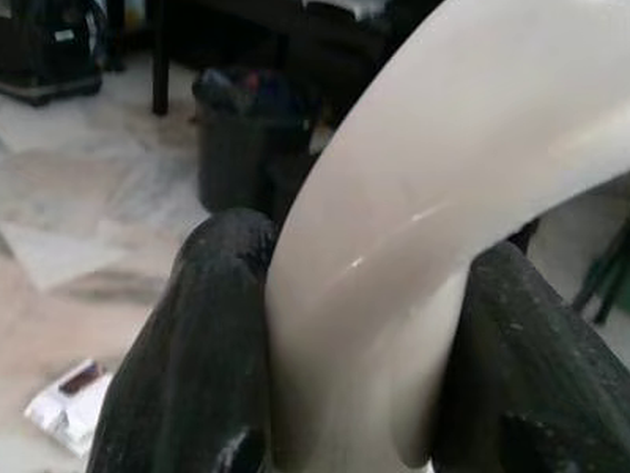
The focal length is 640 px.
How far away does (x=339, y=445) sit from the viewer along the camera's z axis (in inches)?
2.78

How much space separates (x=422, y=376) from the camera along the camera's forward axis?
0.221 ft

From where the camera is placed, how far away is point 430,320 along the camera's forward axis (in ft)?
0.21

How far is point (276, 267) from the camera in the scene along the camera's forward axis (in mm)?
68

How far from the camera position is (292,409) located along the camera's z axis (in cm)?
6.9

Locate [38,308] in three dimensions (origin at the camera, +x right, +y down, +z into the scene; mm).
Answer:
(-483, 125, 1074)

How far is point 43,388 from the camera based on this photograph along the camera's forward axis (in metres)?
0.94

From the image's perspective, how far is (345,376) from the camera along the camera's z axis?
65 millimetres

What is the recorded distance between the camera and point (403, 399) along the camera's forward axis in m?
0.07

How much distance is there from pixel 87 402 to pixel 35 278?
34.1 cm

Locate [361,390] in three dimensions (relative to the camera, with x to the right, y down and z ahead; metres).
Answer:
(0.005, 0.016, 0.066)

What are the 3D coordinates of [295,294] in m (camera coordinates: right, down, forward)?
(-0.002, 0.006, 0.064)

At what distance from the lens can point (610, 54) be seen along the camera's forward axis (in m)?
0.08
